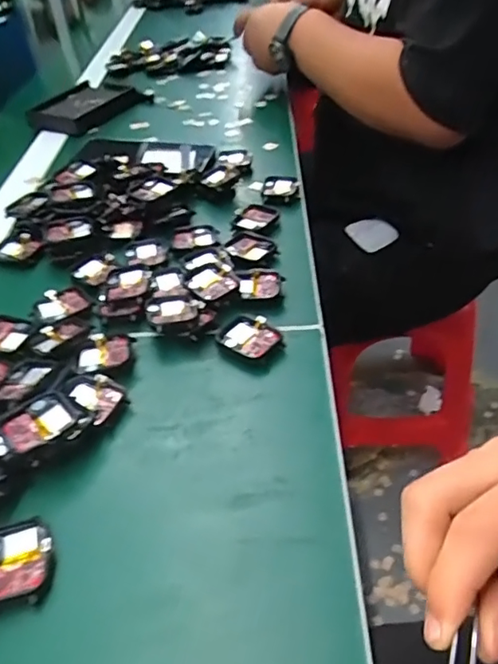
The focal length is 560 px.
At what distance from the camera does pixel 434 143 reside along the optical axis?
2.154 ft

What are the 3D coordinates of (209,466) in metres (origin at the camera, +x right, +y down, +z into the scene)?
(-0.024, 0.081, 0.336)

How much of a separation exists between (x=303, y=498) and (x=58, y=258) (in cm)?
31.5

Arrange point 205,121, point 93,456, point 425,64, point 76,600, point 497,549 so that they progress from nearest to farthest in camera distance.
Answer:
point 497,549 < point 76,600 < point 93,456 < point 425,64 < point 205,121

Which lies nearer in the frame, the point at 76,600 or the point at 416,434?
the point at 76,600

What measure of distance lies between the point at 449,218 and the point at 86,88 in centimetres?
58.7

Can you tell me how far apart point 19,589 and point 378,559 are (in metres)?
0.861

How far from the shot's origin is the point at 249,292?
0.452 meters

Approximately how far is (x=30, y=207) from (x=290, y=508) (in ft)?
1.279

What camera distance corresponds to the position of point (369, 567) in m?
1.004

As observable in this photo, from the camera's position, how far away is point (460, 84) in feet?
2.025

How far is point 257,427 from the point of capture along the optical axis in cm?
35.8

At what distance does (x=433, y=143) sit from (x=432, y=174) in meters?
0.131

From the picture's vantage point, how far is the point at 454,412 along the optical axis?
1090mm

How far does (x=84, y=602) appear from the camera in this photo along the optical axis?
277 mm

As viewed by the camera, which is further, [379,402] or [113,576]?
[379,402]

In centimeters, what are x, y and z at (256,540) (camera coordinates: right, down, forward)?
(0.4, 11.3, 29.9)

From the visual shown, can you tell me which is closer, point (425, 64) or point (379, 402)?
point (425, 64)

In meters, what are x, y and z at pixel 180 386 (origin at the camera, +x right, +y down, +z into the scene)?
(-0.048, 0.038, 0.390)

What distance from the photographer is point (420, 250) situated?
782 millimetres

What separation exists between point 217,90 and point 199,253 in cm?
45.9

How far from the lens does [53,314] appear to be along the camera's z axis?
0.446m

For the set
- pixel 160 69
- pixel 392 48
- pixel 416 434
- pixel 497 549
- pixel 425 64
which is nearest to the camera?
pixel 497 549
